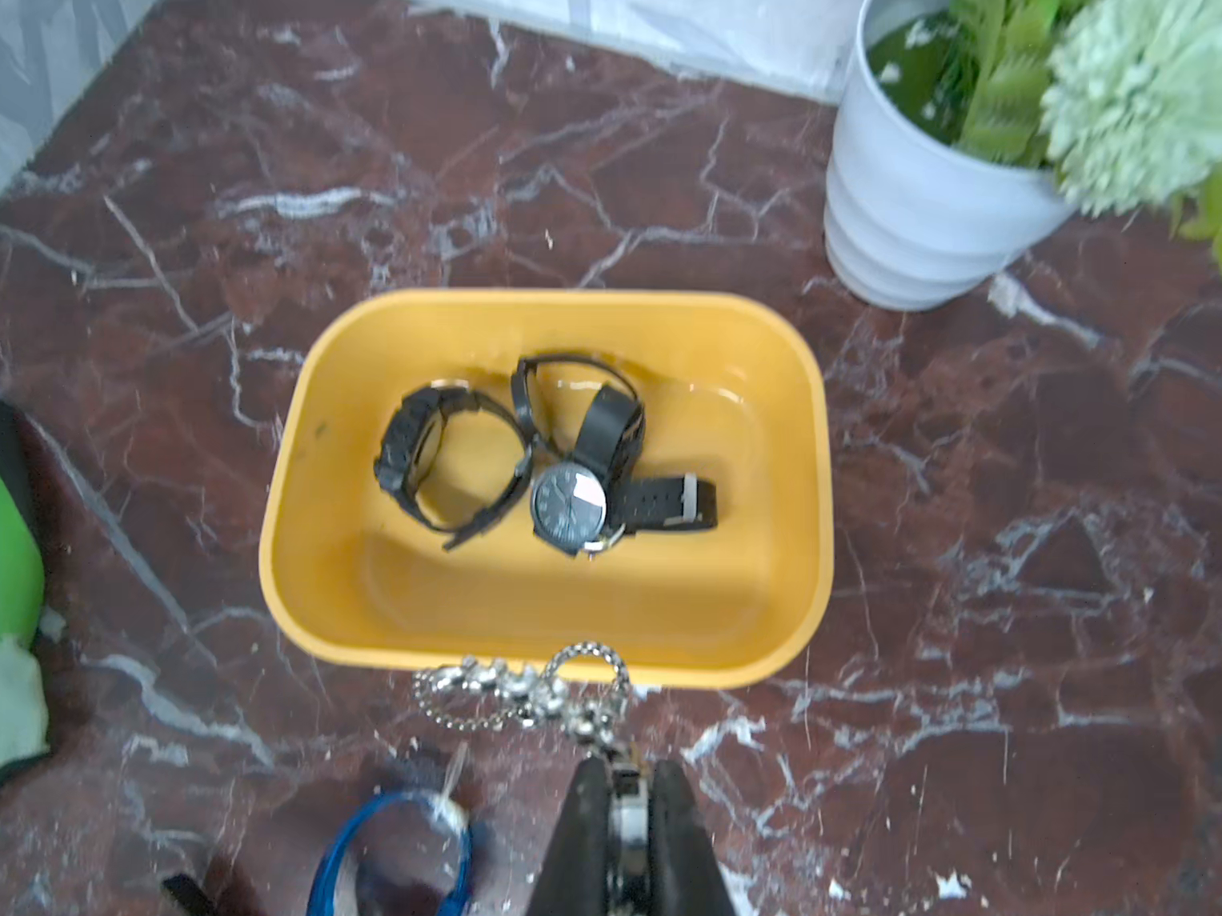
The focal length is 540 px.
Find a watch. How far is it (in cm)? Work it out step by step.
Location: (414, 430)
Opposite edges: (399, 407), (508, 510)
Span in pixels = √((508 - 399)² + (510 - 407)²) = 150 px
Physical span ≈ 7.0 cm
Depth = focal length × physical span / span in pixels = 540 × 7.0 / 150 = 25.2 cm
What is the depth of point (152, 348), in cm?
34.6
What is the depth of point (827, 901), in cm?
24.4
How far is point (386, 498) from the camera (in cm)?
30.3
